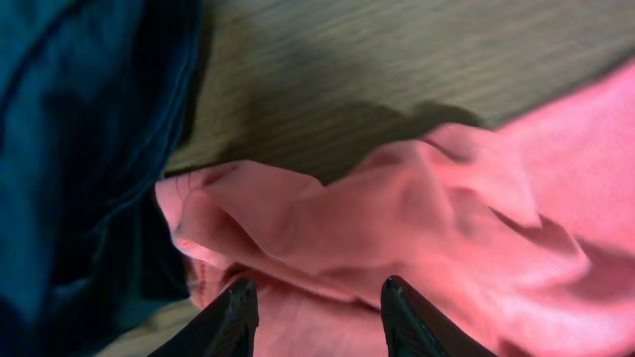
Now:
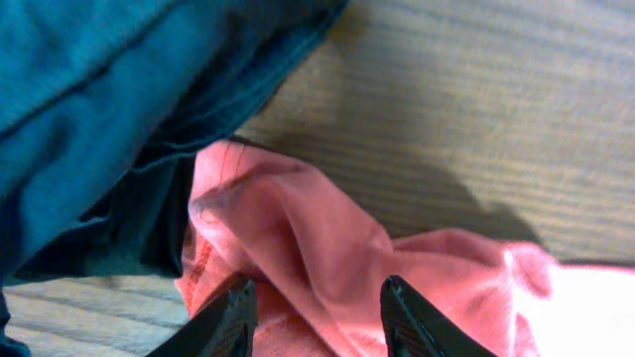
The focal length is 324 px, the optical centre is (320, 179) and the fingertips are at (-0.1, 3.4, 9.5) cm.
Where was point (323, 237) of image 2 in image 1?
[258, 211]
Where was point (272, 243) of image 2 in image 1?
[226, 236]
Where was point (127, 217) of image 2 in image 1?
[126, 269]
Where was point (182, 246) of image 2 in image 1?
[185, 273]
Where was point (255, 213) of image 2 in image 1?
[201, 221]
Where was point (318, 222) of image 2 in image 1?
[251, 202]
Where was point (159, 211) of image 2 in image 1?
[141, 254]
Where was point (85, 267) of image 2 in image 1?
[119, 323]
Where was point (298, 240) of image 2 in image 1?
[240, 224]
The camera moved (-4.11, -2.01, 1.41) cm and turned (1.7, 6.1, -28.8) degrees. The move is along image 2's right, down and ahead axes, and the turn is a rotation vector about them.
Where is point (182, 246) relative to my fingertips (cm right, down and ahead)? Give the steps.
In image 1: (185, 273)
Lens distortion: small
Corrected for the turn = (185, 273) rotated by (-1.7, -6.1, 28.8) degrees = (109, 198)
Parallax in x = 109 - 182 = -73 px
Pixels from centre = 109 - 320 = -211 px
Depth = (focal length * move right - pixels from centre * move ahead) / parallax = (324 * (-4.11) - (-211) * 1.41) / (-73) = (-1331.64 - (-297.51)) / (-73) = -1034.13 / (-73) = 14.2 cm
Right of the camera = (x - centre x) * depth / focal length = (182 - 320) * 14.2 / 324 = -6.0 cm
Down from the camera = (y - centre y) * depth / focal length = (246 - 179) * 14.2 / 324 = 2.9 cm
From the fingertips = (right, down, depth) - fingertips = (-6.0, 2.9, 14.2) - (-0.1, 3.4, 9.5) = (-5.9, -0.5, 4.7) cm
Between the fingers? no
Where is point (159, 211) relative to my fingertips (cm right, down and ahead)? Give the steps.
In image 1: (141, 254)
Lens distortion: small
Corrected for the turn = (141, 254) rotated by (-1.7, -6.1, 28.8) degrees = (75, 158)
Parallax in x = 75 - 159 = -84 px
Pixels from centre = 75 - 320 = -245 px
Depth = (focal length * move right - pixels from centre * move ahead) / parallax = (324 * (-4.11) - (-245) * 1.41) / (-84) = (-1331.64 - (-345.45)) / (-84) = -986.19 / (-84) = 11.7 cm
Right of the camera = (x - centre x) * depth / focal length = (159 - 320) * 11.7 / 324 = -5.8 cm
Down from the camera = (y - centre y) * depth / focal length = (211 - 179) * 11.7 / 324 = 1.2 cm
From the fingertips = (right, down, depth) - fingertips = (-5.8, 1.2, 11.7) - (-0.1, 3.4, 9.5) = (-5.7, -2.2, 2.2) cm
Between the fingers? no
